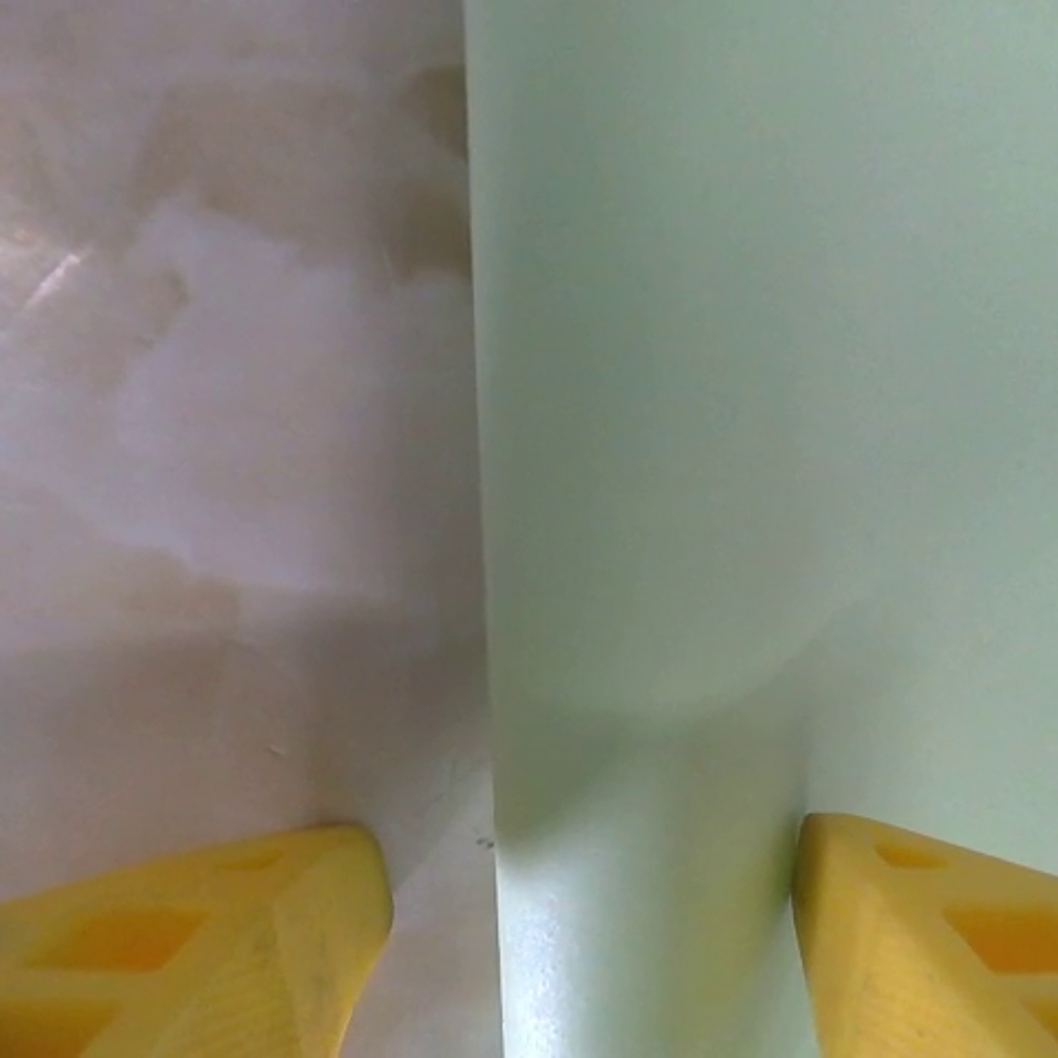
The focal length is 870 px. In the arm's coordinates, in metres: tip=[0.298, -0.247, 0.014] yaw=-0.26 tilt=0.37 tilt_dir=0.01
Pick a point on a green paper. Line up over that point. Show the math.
Green paper: pixel (849, 281)
Where the gripper would land: (574, 852)
Gap right in the picture ≈ 0.027 m
Gap up in the picture ≈ 0.059 m
Picture right, in the arm's axes = (cos(yaw), sin(yaw)) = (cos(-0.26), sin(-0.26)) = (0.966, -0.257)
Picture up, in the arm's axes = (-sin(yaw), cos(yaw)) = (0.257, 0.966)
Move = gap right · picture right + gap up · picture up = 0.027 · (0.966, -0.257) + 0.059 · (0.257, 0.966) = (0.041, 0.050) m
Target = tip + move = (0.298, -0.247) + (0.041, 0.050) = (0.339, -0.197) m
Distance to move = √(0.041² + 0.050²) = 0.065 m
Lined up before moving (within 0.02 m)? 0.065 ≥ 0.02, so no
